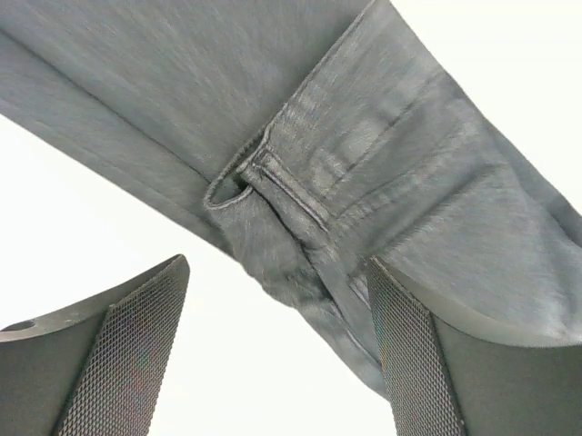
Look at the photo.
How far from the camera would you say the trousers at column 300, row 194 is? (in mm) Number only.
245
How much left-right adjustment before the fingers are lined up with the trousers at column 300, row 194? (in mm) Number only. Positive means right.
+12
